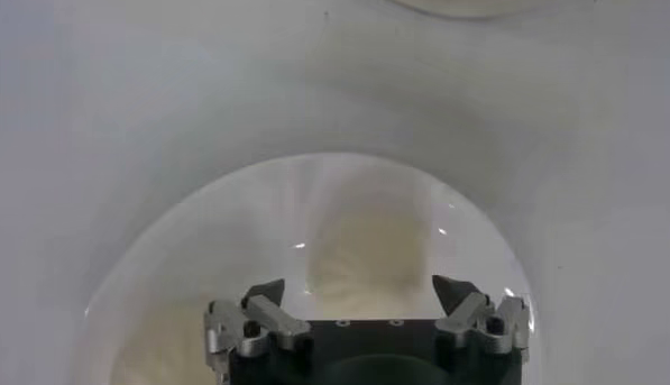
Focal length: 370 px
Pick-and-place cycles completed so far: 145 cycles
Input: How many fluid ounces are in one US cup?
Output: 8 fluid ounces
Input: Camera distance of the surface at (331, 138)? Use a full sentence.
Output: The camera depth at the surface at (331, 138) is 257mm.
Input: So how far away from us is the surface at (418, 329) in this picture? Use a full sentence.
Output: The surface at (418, 329) has a depth from the camera of 158mm.
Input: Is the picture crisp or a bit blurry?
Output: A bit blurry
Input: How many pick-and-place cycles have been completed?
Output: 145 cycles
Input: Depth reading at the bun at (369, 249)? Use a full sentence.
Output: Along the camera's viewing axis, the bun at (369, 249) is 253mm out.
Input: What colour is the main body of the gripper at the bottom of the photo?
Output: The main body of the gripper is black.
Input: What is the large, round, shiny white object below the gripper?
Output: A plate
